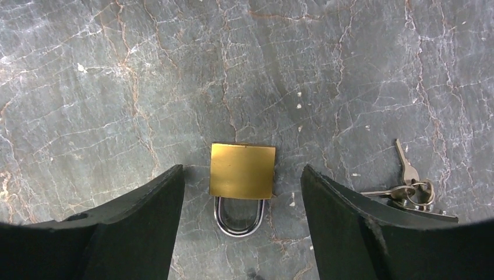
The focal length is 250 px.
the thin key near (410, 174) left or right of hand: right
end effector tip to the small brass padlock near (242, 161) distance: 1 centimeter
